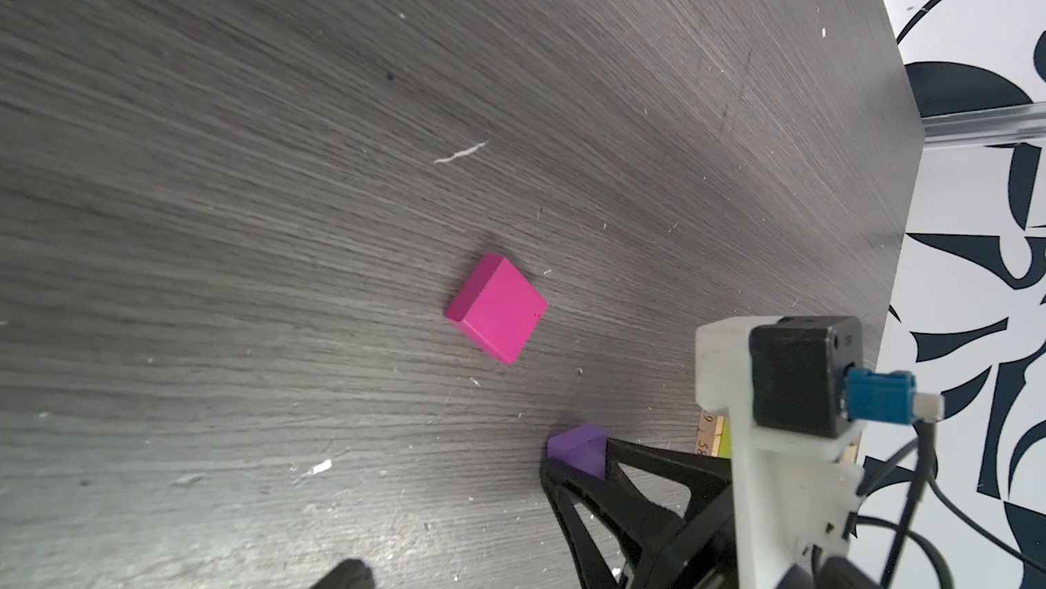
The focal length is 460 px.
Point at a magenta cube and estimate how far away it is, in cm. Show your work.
Pixel: (496, 309)
Endpoints: (465, 284), (533, 331)
Apparent span = sqrt((533 - 465)**2 + (331 - 284)**2) = 83 px
True span ~ 3.2 cm
Distance from the camera = focal length * true span / apparent span = 460 * 3.2 / 83 = 17.7 cm
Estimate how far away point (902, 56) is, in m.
0.59
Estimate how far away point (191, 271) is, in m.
0.13
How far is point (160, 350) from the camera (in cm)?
12.3
